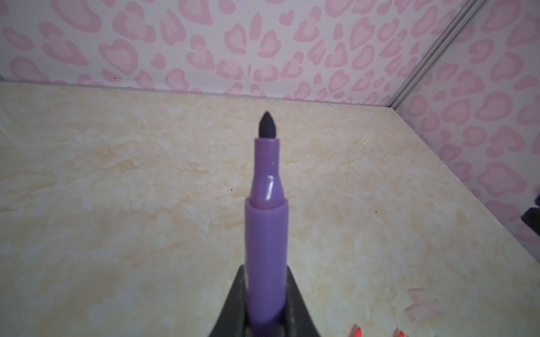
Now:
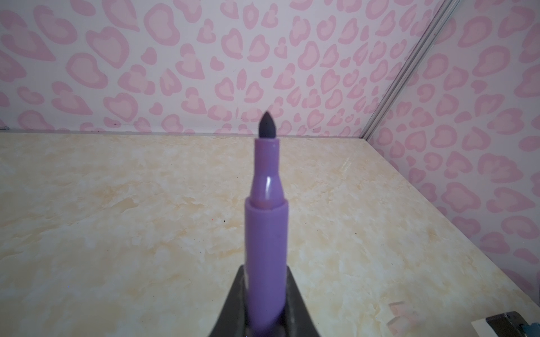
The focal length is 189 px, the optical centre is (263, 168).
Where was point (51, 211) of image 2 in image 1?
[46, 168]
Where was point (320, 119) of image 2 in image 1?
[344, 82]
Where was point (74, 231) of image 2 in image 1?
[71, 191]
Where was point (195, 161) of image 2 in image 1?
[201, 123]
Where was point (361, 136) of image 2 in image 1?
[389, 104]
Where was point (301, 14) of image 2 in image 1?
out of view
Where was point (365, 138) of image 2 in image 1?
[394, 107]
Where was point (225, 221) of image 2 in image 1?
[232, 190]
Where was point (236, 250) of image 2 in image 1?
[243, 221]
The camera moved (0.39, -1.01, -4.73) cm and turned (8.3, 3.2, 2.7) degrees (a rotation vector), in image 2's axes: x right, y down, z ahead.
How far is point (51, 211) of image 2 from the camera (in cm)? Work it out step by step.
Match in image 1: (46, 168)
Lens distortion: small
Without the rotation = (46, 168) rotated by (-8.3, -3.2, -2.7) degrees = (17, 208)
Shift in x = 17 − 51 = -34 px
Pixels from centre = 17 − 263 = -246 px
Depth = (focal length × move right − pixels from centre × move ahead) ÷ shift = (189 × 0.39 − (-246) × (-4.73)) ÷ (-34) = (73.71 − 1163.58) ÷ (-34) = -1089.87 ÷ (-34) = 32.1 cm
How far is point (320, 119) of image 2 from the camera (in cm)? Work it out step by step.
Match in image 1: (344, 82)
Lens distortion: small
Without the rotation = (344, 82) rotated by (-8.3, -3.2, -2.7) degrees = (325, 111)
Shift in y = 111 − 119 = -8 px, too small to triangulate
Depth ≈ 73.3 cm
